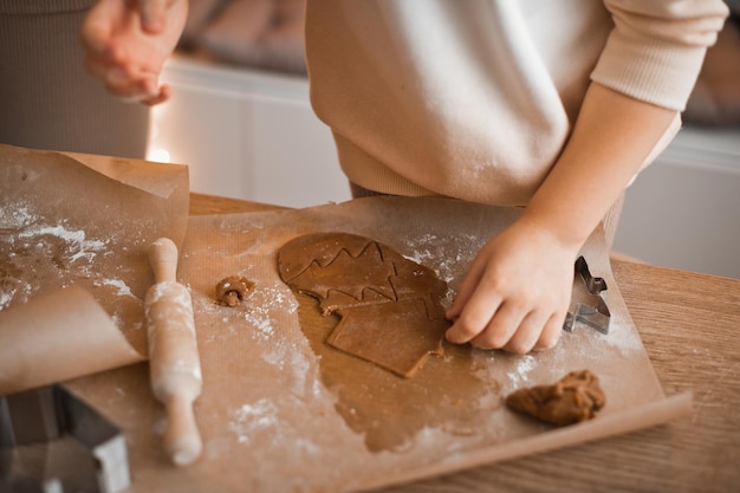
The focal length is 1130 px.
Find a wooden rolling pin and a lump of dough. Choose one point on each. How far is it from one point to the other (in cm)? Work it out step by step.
Wooden rolling pin: pixel (173, 354), depth ≈ 91.2 cm
Lump of dough: pixel (562, 400), depth ≈ 89.2 cm
Gap in the image plane ≈ 31.3 cm
Depth gap = 91.2 − 89.2 = 2.0 cm
Straight-line distance = √(gap in the image plane² + depth gap²) = √(31.3² + 2.0²) = 31.4 cm
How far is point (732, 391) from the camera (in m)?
0.948
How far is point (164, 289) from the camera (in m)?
0.990
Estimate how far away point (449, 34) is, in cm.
102.9
